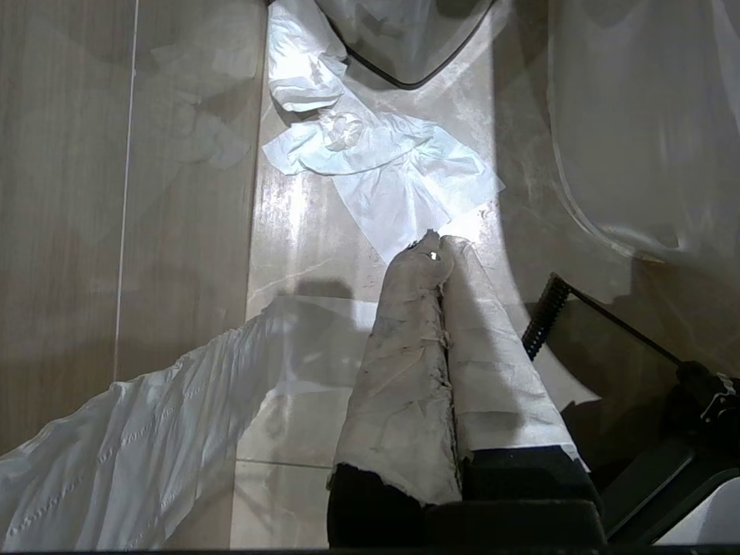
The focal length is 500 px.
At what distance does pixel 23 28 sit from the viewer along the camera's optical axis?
223mm

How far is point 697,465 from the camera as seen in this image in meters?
0.366

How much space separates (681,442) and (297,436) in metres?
0.401

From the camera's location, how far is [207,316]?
1.614 feet

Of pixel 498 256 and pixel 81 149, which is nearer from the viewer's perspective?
pixel 81 149

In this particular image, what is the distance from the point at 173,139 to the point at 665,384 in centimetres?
58.1

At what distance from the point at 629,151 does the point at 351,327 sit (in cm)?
34.3

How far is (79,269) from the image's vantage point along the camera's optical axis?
0.934ft

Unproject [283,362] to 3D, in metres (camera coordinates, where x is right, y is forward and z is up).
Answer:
(-0.099, 0.579, -0.098)

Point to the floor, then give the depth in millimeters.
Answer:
[6,193], 224 millimeters

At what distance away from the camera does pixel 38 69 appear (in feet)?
0.771

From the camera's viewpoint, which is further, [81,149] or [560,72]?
[560,72]

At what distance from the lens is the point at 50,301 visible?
0.263 m

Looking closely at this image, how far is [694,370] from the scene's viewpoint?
0.475m

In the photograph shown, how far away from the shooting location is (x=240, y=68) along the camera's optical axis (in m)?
0.505

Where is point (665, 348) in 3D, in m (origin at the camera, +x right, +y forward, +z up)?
(0.356, 0.589, -0.086)

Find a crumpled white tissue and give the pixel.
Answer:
(385,166)

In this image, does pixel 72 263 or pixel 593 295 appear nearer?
pixel 72 263

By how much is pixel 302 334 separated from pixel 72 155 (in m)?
0.354
